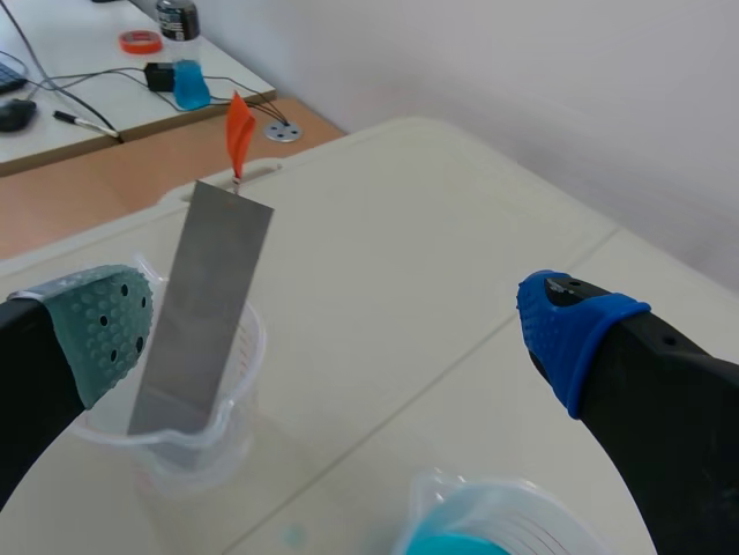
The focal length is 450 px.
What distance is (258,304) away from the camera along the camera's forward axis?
342 mm

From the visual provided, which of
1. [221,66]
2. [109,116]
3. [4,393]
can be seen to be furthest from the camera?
[221,66]

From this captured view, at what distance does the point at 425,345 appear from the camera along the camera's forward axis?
33.5 cm

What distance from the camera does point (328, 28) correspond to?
818 mm

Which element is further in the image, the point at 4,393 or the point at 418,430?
the point at 418,430

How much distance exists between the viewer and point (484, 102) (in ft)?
2.179

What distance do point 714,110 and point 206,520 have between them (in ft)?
1.933

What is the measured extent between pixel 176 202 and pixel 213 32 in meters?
0.917

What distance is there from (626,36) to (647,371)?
55.7 centimetres

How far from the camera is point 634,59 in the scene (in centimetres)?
50.0

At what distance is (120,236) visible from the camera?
36.1 cm

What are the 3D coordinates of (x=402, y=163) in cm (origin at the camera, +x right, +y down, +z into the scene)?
(2.8, -11.9, 48.7)

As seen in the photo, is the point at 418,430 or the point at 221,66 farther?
the point at 221,66

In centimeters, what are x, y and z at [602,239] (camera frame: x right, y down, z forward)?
(22.1, -3.4, 44.2)

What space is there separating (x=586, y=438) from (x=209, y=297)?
0.835 ft

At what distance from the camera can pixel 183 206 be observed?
15.42 inches

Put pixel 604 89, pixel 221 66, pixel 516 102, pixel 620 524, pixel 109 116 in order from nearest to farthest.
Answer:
pixel 620 524
pixel 604 89
pixel 516 102
pixel 109 116
pixel 221 66

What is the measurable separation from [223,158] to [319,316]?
59.1cm

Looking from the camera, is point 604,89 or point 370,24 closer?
point 604,89

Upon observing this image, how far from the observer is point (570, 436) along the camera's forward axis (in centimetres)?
29.9

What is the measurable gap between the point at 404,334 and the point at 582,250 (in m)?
0.207

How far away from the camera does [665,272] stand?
1.380ft

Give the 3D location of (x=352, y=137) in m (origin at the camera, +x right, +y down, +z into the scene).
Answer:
(-0.027, -0.153, 0.505)
